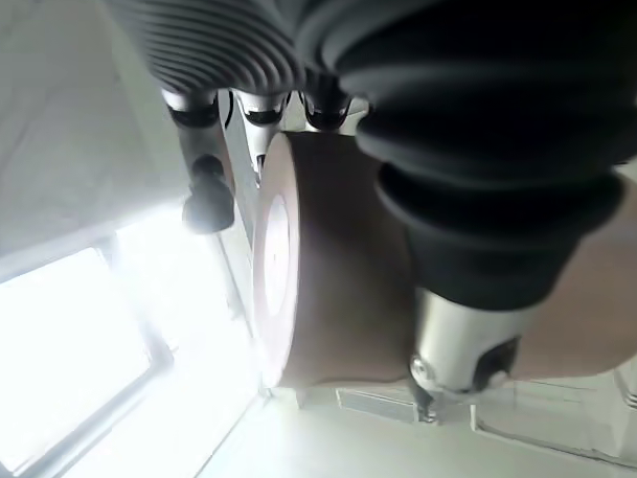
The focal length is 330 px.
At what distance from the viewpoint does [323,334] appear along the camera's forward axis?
89 mm

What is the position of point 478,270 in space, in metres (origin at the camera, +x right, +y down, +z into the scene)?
(0.031, 0.006, 0.063)

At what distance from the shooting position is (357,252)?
0.089 m

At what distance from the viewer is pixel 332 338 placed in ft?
0.294

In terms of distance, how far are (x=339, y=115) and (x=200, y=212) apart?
6.7 cm

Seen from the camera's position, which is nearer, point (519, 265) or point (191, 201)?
point (519, 265)

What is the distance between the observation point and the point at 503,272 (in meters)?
0.062

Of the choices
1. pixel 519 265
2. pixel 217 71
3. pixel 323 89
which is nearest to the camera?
pixel 519 265

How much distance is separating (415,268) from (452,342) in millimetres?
20

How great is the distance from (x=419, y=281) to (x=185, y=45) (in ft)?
0.262

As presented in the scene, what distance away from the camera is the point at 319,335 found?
89mm

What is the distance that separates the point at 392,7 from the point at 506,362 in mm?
83

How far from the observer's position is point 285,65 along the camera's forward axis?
0.278 ft

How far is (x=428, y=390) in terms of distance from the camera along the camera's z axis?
3.51 inches

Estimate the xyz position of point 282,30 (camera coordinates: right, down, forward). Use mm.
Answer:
(-7, -42, 68)

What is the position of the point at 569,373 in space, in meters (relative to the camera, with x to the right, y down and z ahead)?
(0.087, 0.047, 0.111)

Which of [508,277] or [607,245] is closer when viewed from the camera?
[508,277]

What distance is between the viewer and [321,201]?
3.49 inches

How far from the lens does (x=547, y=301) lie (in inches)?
3.81

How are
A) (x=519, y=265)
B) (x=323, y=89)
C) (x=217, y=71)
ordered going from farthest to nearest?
(x=323, y=89) > (x=217, y=71) > (x=519, y=265)

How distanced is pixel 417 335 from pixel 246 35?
0.084m

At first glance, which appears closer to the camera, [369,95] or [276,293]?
[369,95]

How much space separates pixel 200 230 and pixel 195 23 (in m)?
0.076
